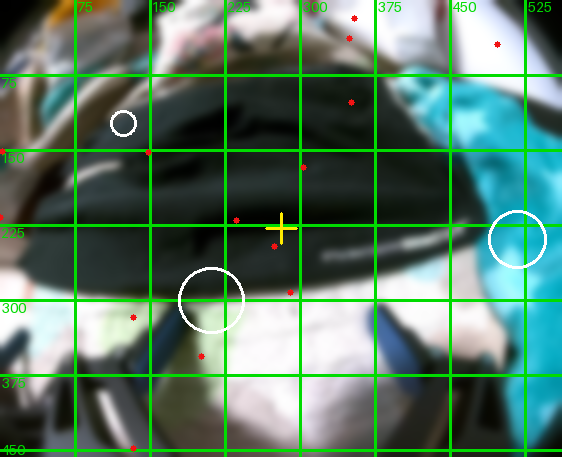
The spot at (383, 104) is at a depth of 204mm.
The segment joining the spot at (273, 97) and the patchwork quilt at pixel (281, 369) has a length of 274mm.
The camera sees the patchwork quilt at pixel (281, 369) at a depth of 92mm.
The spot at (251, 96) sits 226mm from the camera.
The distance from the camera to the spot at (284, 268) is 116mm.
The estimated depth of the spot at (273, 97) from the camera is 225mm.
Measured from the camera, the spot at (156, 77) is 268mm away.
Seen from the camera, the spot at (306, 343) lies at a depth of 99mm.
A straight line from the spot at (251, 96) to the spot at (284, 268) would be 230mm long.
